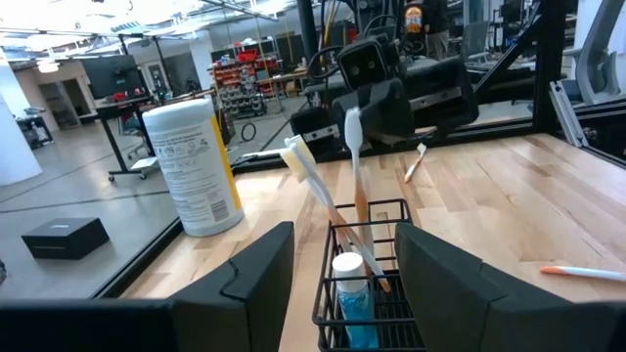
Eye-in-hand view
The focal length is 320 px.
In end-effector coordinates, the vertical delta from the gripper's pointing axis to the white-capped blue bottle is 8.8 cm down.
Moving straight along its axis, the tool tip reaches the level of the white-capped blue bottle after 10.2 cm.
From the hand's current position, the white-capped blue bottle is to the right.
